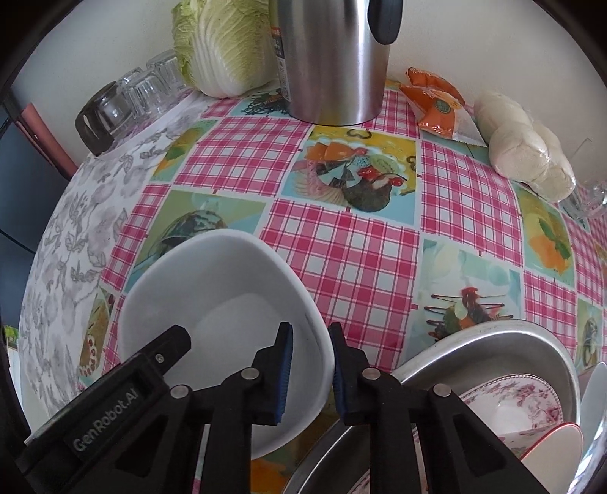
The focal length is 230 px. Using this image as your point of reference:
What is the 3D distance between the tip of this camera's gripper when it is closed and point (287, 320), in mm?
20

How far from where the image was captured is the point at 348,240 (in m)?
0.171

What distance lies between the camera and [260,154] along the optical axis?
0.685 ft

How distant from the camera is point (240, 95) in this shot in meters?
0.266

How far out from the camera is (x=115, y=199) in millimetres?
215

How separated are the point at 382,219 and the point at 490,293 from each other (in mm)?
112

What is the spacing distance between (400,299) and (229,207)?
15.7cm

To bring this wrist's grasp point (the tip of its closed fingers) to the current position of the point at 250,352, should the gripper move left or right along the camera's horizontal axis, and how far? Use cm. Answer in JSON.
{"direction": "left", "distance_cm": 4.0}

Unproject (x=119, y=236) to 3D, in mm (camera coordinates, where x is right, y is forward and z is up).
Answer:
(-207, 193, 34)

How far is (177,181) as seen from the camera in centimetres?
20.8

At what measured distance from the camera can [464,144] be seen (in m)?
0.205

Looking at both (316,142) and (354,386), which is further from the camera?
(316,142)

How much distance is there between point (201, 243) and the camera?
0.111 meters

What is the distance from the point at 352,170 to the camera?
7.64 inches

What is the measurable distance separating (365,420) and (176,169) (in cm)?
27.6

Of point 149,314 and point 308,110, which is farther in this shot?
point 308,110

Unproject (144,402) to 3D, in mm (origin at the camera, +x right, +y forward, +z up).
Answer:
(-62, 61, -51)

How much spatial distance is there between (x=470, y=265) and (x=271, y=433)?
0.599 ft

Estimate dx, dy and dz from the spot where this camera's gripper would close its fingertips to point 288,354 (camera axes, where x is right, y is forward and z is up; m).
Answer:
(-0.009, -0.033, -0.001)

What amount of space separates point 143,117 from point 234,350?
0.384m

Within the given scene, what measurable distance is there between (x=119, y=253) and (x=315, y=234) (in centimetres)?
20.3

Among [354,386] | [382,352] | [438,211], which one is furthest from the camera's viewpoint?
[438,211]

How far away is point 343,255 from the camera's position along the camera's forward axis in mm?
168

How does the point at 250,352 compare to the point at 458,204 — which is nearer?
the point at 250,352

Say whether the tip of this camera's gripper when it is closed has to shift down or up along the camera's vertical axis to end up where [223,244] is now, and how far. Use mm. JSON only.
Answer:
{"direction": "up", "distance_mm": 49}

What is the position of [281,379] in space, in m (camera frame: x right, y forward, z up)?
(-0.009, 0.076, -0.039)

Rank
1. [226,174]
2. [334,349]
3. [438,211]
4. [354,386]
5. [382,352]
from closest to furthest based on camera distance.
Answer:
[354,386]
[334,349]
[382,352]
[438,211]
[226,174]
